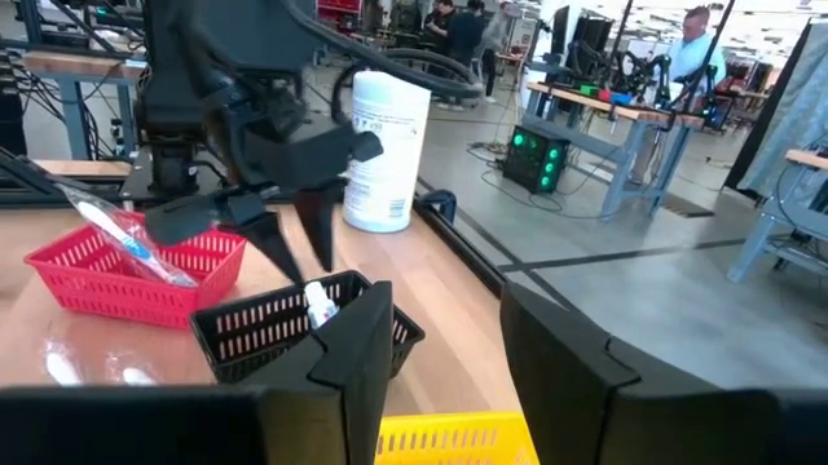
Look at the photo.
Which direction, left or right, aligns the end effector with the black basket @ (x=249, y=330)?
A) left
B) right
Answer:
A) left
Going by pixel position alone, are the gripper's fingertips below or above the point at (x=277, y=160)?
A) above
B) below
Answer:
B) below
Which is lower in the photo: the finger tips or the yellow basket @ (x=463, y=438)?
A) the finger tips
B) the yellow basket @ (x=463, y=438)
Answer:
B) the yellow basket @ (x=463, y=438)
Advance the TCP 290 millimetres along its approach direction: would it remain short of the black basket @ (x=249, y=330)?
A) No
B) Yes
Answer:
A) No
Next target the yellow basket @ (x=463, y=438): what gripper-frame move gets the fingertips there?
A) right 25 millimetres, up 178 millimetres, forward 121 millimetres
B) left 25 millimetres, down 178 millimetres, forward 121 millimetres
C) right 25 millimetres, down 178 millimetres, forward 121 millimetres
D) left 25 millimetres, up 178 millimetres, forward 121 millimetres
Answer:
C) right 25 millimetres, down 178 millimetres, forward 121 millimetres
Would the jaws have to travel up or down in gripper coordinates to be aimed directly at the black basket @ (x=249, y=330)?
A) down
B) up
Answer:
A) down
